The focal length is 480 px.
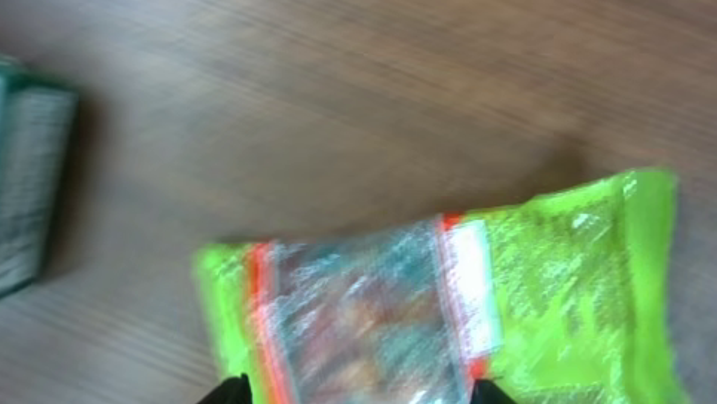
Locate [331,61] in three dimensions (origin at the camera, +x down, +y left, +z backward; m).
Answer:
(-0.053, 0.010, -0.186)

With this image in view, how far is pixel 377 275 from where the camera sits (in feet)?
0.589

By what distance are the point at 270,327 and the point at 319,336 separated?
2.0 centimetres

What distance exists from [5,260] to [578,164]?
0.225 meters

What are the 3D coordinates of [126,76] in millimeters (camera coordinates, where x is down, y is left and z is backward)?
(-51, 94, -198)

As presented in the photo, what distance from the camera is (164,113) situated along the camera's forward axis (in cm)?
19.8

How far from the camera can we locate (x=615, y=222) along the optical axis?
16.9 centimetres

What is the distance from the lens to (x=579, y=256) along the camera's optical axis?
0.170 metres

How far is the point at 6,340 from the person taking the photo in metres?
0.224

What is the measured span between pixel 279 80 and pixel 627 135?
0.131m

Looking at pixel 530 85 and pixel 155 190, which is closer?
pixel 530 85

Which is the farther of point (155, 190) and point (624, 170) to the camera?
point (155, 190)

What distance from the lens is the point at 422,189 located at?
0.187 meters

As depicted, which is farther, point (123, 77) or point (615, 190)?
point (123, 77)

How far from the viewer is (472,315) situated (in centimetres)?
17.5

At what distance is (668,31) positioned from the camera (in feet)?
0.553

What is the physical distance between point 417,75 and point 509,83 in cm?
3.4

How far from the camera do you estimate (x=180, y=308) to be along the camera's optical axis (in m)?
0.208

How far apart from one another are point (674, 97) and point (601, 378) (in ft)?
0.344

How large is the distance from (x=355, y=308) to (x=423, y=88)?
0.087m

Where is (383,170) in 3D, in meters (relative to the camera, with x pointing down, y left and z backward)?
(-0.012, -0.010, -0.188)
